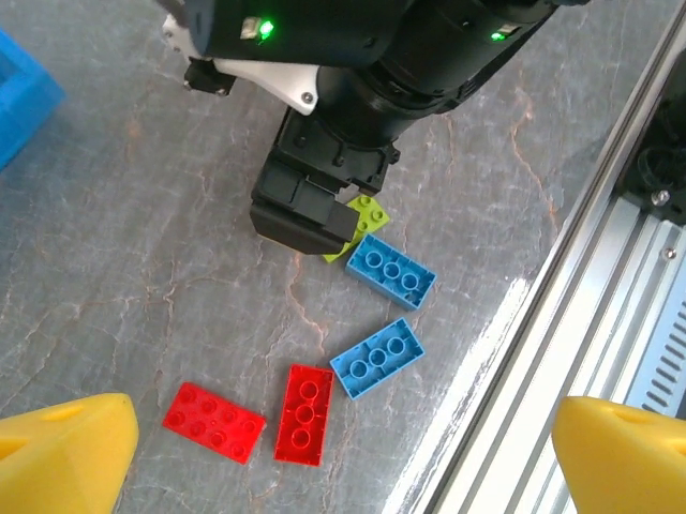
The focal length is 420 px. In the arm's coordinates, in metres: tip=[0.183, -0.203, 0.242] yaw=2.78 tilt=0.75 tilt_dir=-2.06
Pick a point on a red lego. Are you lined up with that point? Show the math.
Red lego: pixel (200, 417)
Where the gripper would land, going straight down: (312, 395)
Error right in the picture ≈ -0.076 m
Error up in the picture ≈ -0.014 m
Picture right, in the arm's axes = (cos(yaw), sin(yaw)) = (cos(2.78), sin(2.78)) = (-0.935, 0.354)
Picture up, in the arm's axes = (-sin(yaw), cos(yaw)) = (-0.354, -0.935)
Move = error right × picture right + error up × picture up = -0.076 × (-0.935, 0.354) + (-0.014) × (-0.354, -0.935) = (0.076, -0.014) m
Target = tip + move = (0.183, -0.203) + (0.076, -0.014) = (0.259, -0.217) m
Distance to move = √(0.076² + (-0.014)²) = 0.077 m
Lined up (within 0.02 m)? 0.077 ≥ 0.02, so no
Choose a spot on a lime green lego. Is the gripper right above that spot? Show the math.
Lime green lego: pixel (372, 214)
Where the gripper would land, going straight down: (312, 395)
Error right in the picture ≈ 0.048 m
Error up in the picture ≈ 0.140 m
Picture right, in the arm's axes = (cos(yaw), sin(yaw)) = (cos(2.78), sin(2.78)) = (-0.935, 0.354)
Picture up, in the arm's axes = (-sin(yaw), cos(yaw)) = (-0.354, -0.935)
Move = error right × picture right + error up × picture up = 0.048 × (-0.935, 0.354) + 0.140 × (-0.354, -0.935) = (-0.094, -0.114) m
Target = tip + move = (0.183, -0.203) + (-0.094, -0.114) = (0.089, -0.317) m
Distance to move = √((-0.094)² + (-0.114)²) = 0.148 m
Lined up (within 0.02 m)? 0.148 ≥ 0.02, so no
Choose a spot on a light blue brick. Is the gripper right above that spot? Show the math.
Light blue brick: pixel (372, 361)
Where the gripper would land, going straight down: (312, 395)
Error right in the picture ≈ 0.045 m
Error up in the picture ≈ 0.023 m
Picture right, in the arm's axes = (cos(yaw), sin(yaw)) = (cos(2.78), sin(2.78)) = (-0.935, 0.354)
Picture up, in the arm's axes = (-sin(yaw), cos(yaw)) = (-0.354, -0.935)
Move = error right × picture right + error up × picture up = 0.045 × (-0.935, 0.354) + 0.023 × (-0.354, -0.935) = (-0.050, -0.006) m
Target = tip + move = (0.183, -0.203) + (-0.050, -0.006) = (0.133, -0.209) m
Distance to move = √((-0.050)² + (-0.006)²) = 0.050 m
Lined up (within 0.02 m)? 0.050 ≥ 0.02, so no
